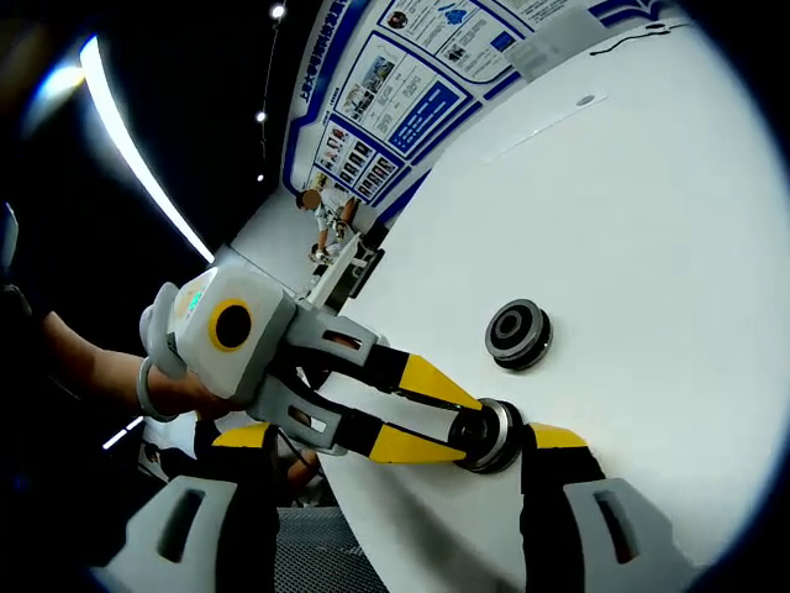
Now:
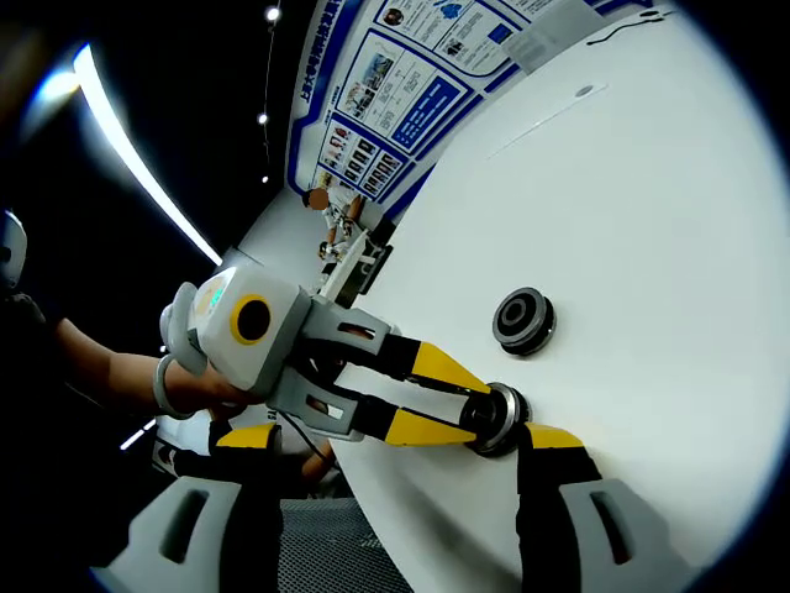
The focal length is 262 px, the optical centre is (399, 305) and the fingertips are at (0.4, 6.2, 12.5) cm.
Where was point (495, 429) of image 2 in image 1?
[486, 447]
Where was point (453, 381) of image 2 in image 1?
[442, 396]
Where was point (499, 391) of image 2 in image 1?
[491, 407]
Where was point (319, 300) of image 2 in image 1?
[303, 306]
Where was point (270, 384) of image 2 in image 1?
[251, 393]
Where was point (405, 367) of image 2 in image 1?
[392, 380]
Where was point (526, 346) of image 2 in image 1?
[521, 360]
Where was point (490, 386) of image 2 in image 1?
[481, 401]
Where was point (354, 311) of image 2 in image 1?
[341, 319]
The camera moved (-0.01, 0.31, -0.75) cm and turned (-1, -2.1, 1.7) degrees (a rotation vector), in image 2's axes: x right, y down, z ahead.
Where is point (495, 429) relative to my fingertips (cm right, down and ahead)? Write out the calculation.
Same point in image 1: (486, 447)
Lens distortion: too large to triangulate
Estimated depth: about 11.8 cm
Right of the camera: about 4.9 cm
Down from the camera: about 6.4 cm
Offset = (right, down, depth) - fingertips = (4.9, 6.4, 11.8) - (0.4, 6.2, 12.5) = (4.5, 0.2, -0.7) cm
Would the fingertips close on that exact spot? maybe
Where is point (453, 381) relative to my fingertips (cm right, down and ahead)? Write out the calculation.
Same point in image 1: (442, 396)
Lens distortion: small
Without the rotation = (442, 396) rotated by (1, 2.1, -1.7) degrees = (454, 390)
Shift in y = 390 - 381 = 9 px, too small to triangulate
Estimated depth: about 13.6 cm
Right of the camera: about 2.9 cm
Down from the camera: about 4.1 cm
Offset = (right, down, depth) - fingertips = (2.9, 4.1, 13.6) - (0.4, 6.2, 12.5) = (2.5, -2.1, 1.1) cm
Would the fingertips close on that exact spot? no
